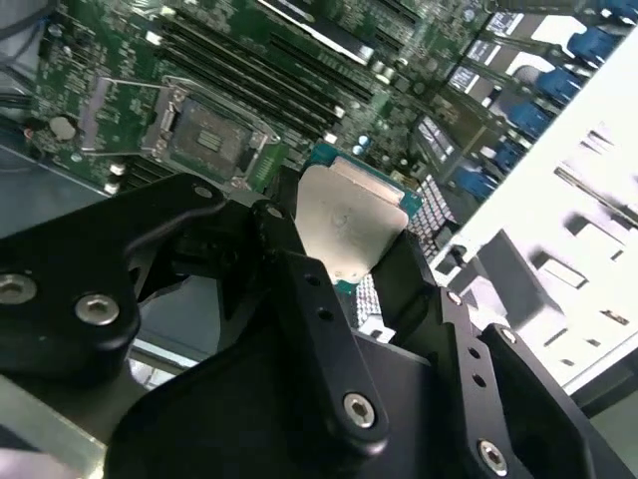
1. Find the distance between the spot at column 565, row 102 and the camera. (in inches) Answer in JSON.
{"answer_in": 7.4}
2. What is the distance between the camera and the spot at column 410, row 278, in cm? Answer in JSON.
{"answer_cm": 13.2}
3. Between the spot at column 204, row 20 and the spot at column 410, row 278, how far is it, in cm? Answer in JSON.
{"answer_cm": 26.1}
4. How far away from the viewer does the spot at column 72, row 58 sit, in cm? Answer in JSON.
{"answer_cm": 29.6}
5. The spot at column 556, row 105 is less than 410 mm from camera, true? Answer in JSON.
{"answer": true}
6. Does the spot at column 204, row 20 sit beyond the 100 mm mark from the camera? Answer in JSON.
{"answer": true}
